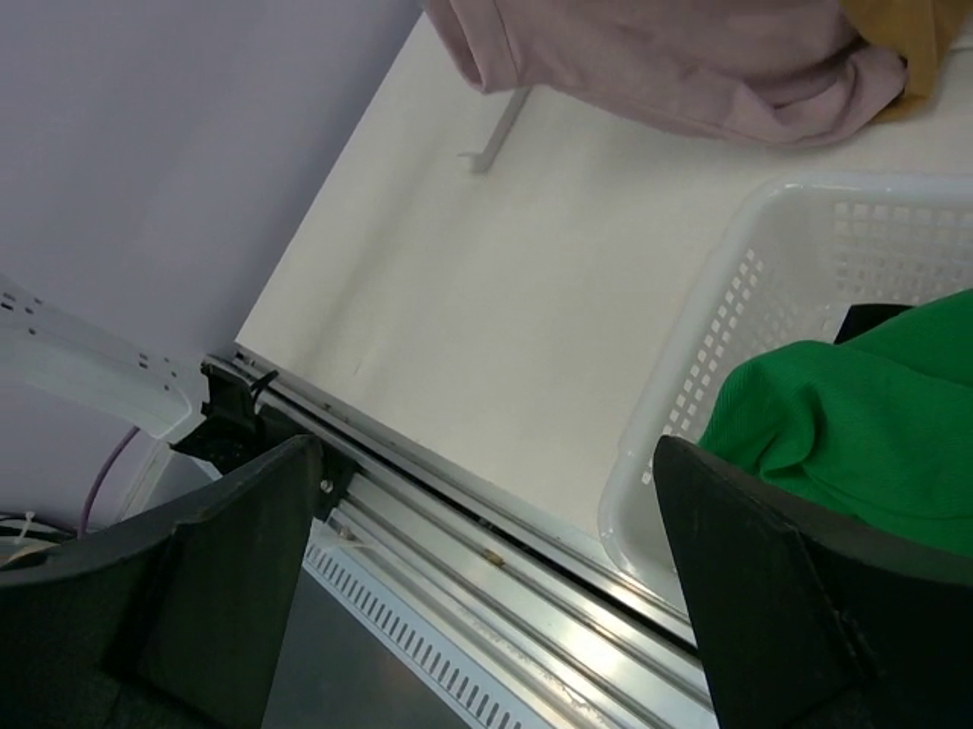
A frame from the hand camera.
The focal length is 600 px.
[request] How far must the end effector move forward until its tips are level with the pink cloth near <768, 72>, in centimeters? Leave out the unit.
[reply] 38.0
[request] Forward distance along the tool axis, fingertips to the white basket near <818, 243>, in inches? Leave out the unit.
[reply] 8.8
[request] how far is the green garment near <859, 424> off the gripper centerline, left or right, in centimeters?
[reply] right: 15.4
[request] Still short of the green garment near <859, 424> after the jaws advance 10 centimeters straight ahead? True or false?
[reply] false
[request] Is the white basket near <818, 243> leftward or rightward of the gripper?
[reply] right
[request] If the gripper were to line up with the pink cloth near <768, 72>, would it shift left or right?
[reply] right
